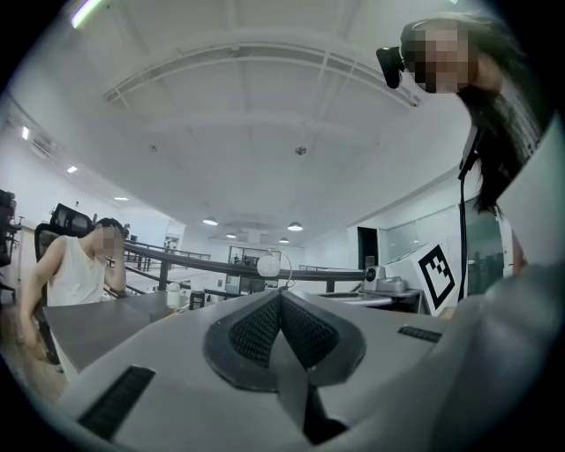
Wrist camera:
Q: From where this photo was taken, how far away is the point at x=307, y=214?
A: 5.37 m.
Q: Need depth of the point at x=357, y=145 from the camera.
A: 2.47 m.
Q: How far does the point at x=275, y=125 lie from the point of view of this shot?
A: 2.29 m.
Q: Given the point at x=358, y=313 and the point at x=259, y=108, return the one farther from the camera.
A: The point at x=259, y=108.
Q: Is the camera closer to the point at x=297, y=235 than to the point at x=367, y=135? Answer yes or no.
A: No.
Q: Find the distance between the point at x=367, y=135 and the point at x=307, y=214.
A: 3.56 m.
